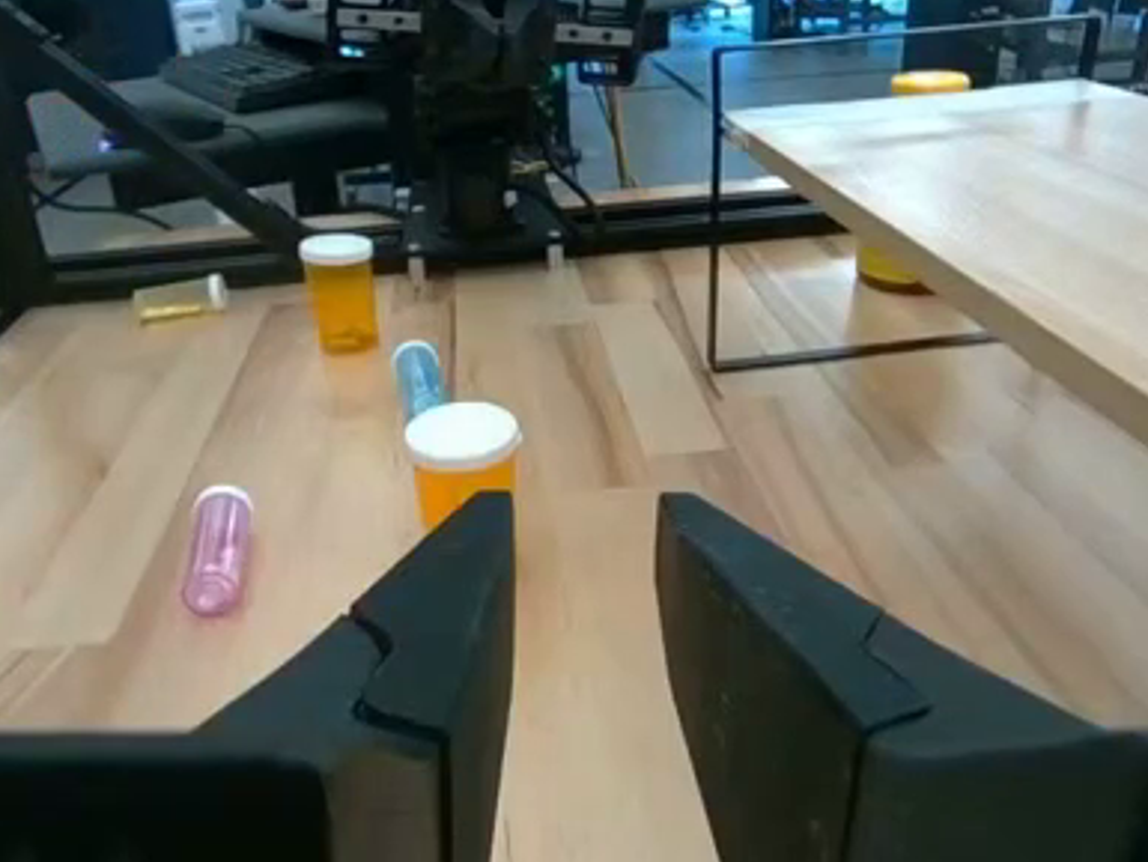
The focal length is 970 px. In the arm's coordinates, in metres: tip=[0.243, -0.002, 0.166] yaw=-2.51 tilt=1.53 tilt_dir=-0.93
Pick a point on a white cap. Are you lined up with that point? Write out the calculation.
White cap: pixel (460, 439)
Going straight down, the gripper lands: below the image
Error right in the image ≈ -0.037 m
Error up in the image ≈ 0.238 m
Image right, in the arm's axes = (cos(yaw), sin(yaw)) = (cos(-2.51), sin(-2.51)) = (-0.807, -0.590)
Image up, in the arm's axes = (-sin(yaw), cos(yaw)) = (0.590, -0.807)
Move = error right × image right + error up × image up = -0.037 × (-0.807, -0.590) + 0.238 × (0.590, -0.807) = (0.170, -0.170) m
Goal = tip + move = (0.243, -0.002) + (0.170, -0.170) = (0.413, -0.172) m
Length of the move = √(0.170² + (-0.170)²) = 0.240 m
Lined up (within 0.02 m)? 0.240 ≥ 0.02, so no
